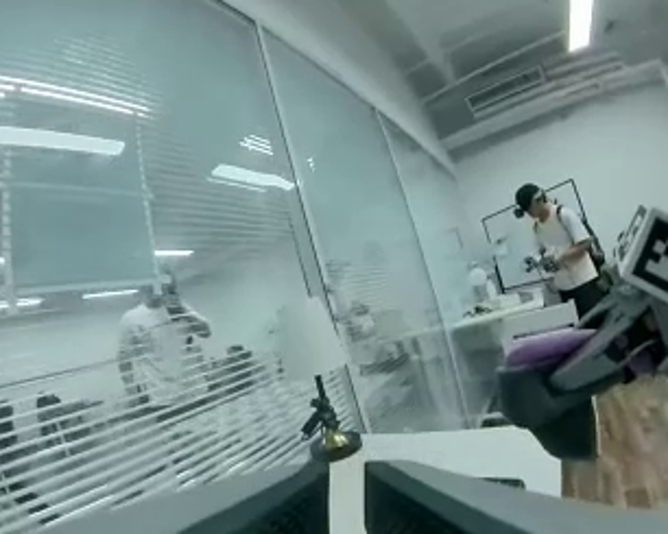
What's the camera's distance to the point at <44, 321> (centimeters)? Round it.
Around 47 centimeters
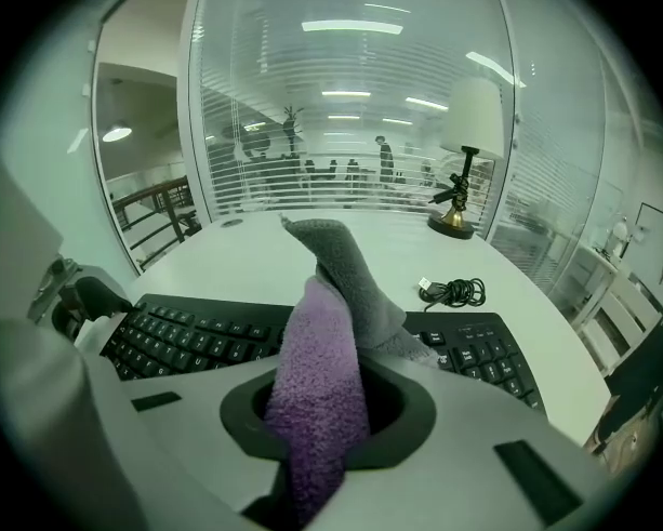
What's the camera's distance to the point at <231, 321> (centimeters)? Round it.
Around 13 centimeters
